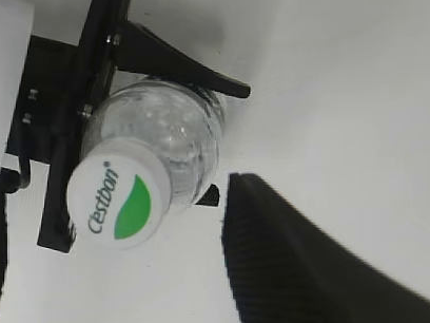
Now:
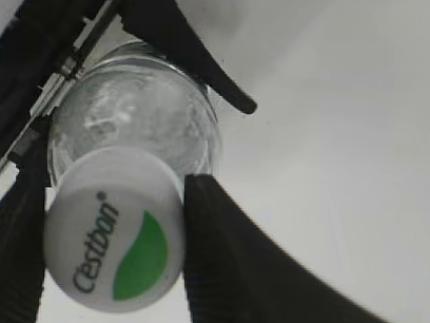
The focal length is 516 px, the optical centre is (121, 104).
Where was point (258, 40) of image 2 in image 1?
[247, 39]
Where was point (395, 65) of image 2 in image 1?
[369, 15]
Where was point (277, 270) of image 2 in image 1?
on the gripper
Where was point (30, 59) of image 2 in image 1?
[55, 116]
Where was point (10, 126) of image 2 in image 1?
[66, 174]
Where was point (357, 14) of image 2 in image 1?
out of view
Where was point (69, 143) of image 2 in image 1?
hidden
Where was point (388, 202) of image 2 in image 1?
[418, 131]
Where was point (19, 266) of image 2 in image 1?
on the gripper
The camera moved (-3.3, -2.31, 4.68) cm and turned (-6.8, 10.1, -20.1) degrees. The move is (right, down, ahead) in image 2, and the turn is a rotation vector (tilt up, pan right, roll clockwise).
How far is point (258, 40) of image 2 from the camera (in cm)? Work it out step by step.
In image 1: (247, 39)
Lens distortion: small
Without the rotation = (247, 39) rotated by (6.8, -10.1, 20.1) degrees = (182, 11)
Disparity in x = 182 − 258 = -76 px
Pixels from centre = 182 − 121 = 61 px
Depth = (focal length × move right − pixels from centre × move ahead) / disparity = (516 × (-3.3) − 61 × 4.68) / (-76) = (-1702.8 − 285.48) / (-76) = -1988.28 / (-76) = 26.2 cm
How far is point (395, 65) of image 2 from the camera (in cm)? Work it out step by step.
In image 1: (369, 15)
Lens distortion: small
Without the rotation = (369, 15) rotated by (6.8, -10.1, 20.1) degrees = (294, 32)
Disparity in x = 294 − 395 = -101 px
Pixels from centre = 294 − 121 = 173 px
Depth = (focal length × move right − pixels from centre × move ahead) / disparity = (516 × (-3.3) − 173 × 4.68) / (-101) = (-1702.8 − 809.64) / (-101) = -2512.44 / (-101) = 24.9 cm
